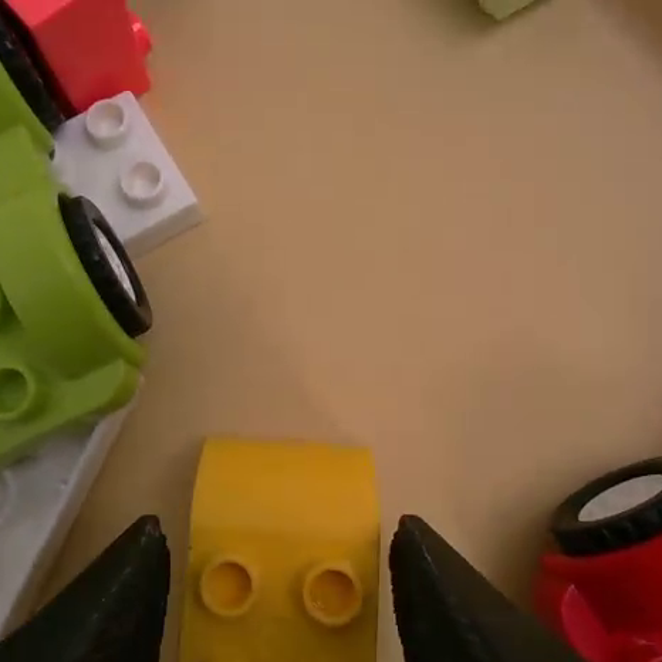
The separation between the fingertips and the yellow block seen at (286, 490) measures 1.4 cm.
